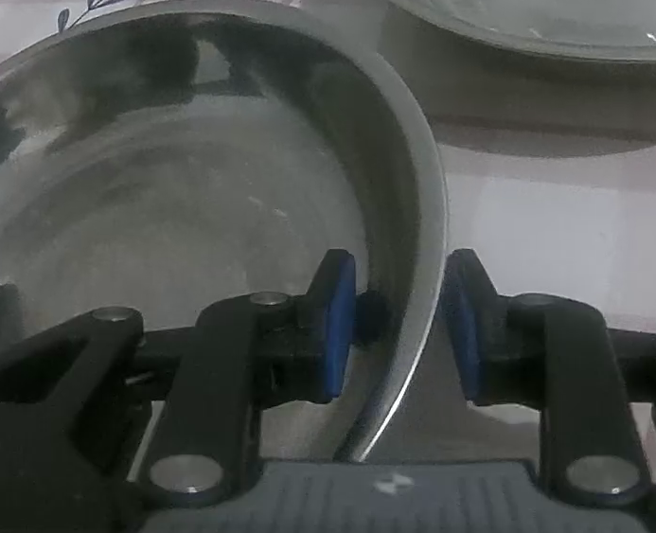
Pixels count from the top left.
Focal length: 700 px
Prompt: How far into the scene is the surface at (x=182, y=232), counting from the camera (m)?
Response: It's roughly 0.189 m from the lens.

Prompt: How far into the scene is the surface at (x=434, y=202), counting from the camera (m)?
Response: It's roughly 0.137 m from the lens.

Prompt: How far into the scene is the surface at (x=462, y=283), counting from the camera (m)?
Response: It's roughly 0.118 m from the lens.

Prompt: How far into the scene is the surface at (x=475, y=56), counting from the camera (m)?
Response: It's roughly 0.219 m from the lens.

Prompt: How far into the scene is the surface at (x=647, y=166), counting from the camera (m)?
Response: It's roughly 0.180 m from the lens.

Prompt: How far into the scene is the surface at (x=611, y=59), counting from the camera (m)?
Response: It's roughly 0.164 m from the lens.

